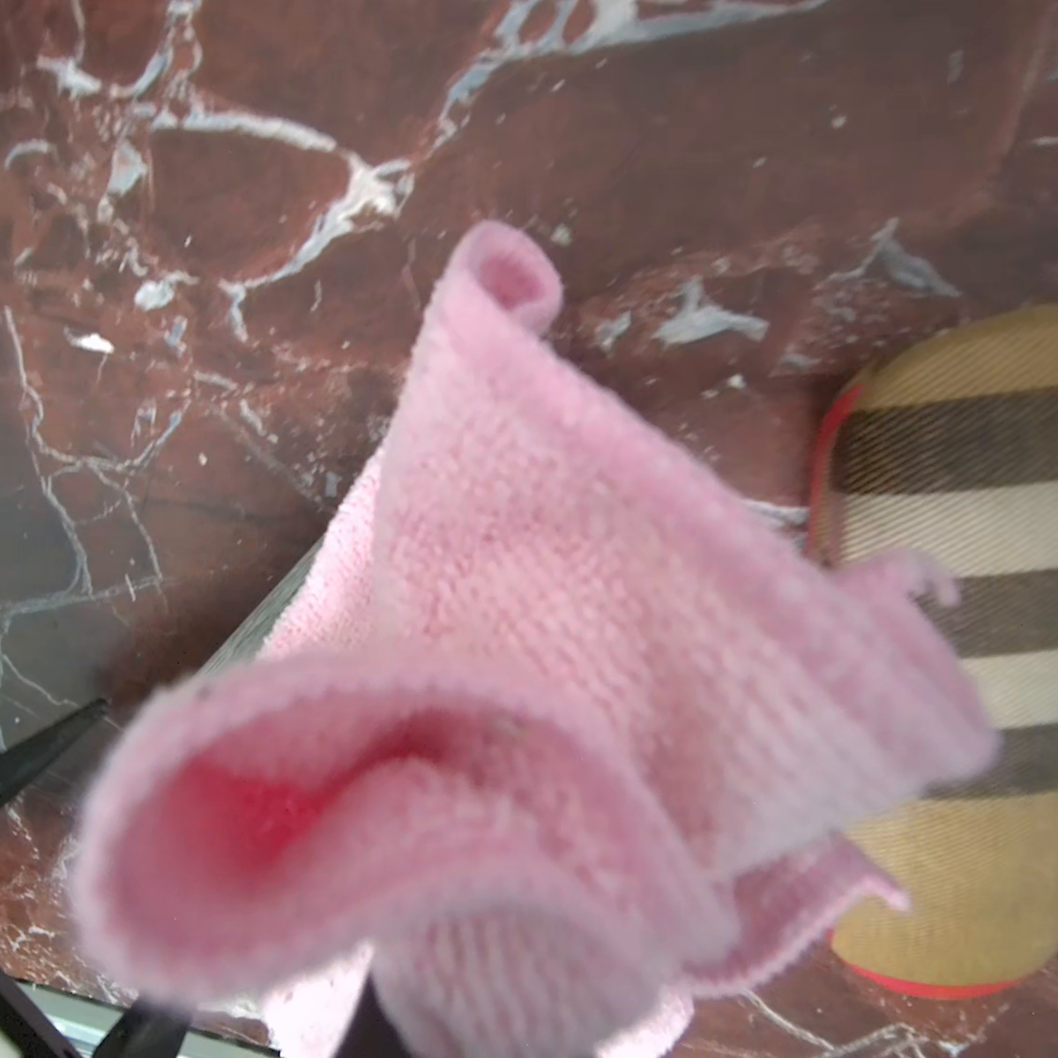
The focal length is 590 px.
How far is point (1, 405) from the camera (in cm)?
20.5
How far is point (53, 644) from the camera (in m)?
0.233
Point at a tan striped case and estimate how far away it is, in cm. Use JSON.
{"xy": [984, 450], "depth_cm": 11.5}
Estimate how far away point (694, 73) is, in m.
0.137
